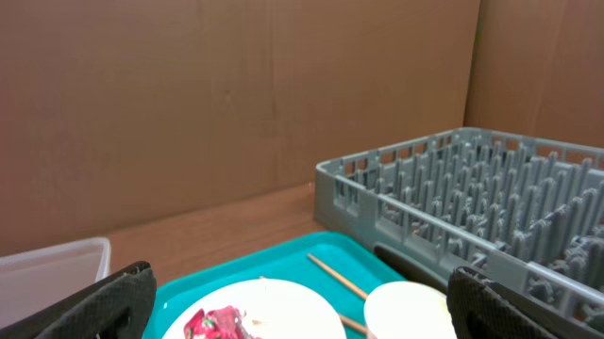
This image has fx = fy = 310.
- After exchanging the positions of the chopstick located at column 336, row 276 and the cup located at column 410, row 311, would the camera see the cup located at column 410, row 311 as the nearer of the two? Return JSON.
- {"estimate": "no"}
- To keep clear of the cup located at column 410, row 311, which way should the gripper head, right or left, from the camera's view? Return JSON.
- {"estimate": "left"}
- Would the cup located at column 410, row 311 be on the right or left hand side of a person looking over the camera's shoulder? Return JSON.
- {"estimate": "right"}
